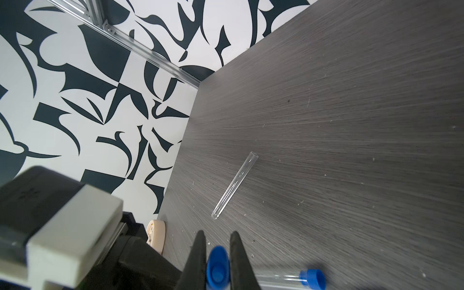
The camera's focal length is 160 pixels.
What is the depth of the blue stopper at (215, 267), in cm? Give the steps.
Real size ~ 1.0 cm
Opposite edges: (206, 268), (229, 267)
Size in pixels = sqrt((229 - 206)**2 + (268 - 267)**2) = 23 px
Depth = focal length * real size / size in pixels = 160 * 1.0 / 23 = 7.0 cm
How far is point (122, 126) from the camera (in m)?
0.61
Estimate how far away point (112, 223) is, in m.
0.09
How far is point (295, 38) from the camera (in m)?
0.30
